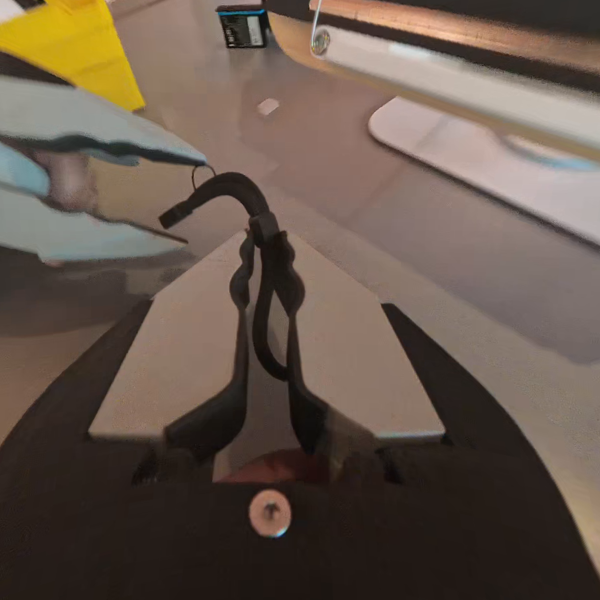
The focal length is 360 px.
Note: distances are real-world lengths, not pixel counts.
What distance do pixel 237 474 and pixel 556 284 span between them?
18.2 cm

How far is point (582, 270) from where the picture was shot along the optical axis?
198 mm

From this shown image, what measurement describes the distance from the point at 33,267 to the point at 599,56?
327 mm

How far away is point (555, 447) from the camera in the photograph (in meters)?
0.16

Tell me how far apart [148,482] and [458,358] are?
156 millimetres

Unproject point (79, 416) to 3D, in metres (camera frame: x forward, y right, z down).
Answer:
(0.065, -0.041, 0.021)

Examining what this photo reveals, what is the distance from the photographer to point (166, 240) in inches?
6.10

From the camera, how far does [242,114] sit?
312 millimetres

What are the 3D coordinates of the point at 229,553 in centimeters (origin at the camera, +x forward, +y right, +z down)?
(4.9, -0.9, 3.2)

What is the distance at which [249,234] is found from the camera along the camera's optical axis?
125 millimetres

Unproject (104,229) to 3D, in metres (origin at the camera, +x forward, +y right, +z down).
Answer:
(0.148, -0.087, -0.032)

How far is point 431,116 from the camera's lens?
0.27m

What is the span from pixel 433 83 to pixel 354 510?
0.16m

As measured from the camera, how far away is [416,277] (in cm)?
20.7

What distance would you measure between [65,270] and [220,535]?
250mm

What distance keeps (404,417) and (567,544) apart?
0.03m

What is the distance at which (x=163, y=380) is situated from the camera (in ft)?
0.24

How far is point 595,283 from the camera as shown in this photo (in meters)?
0.19
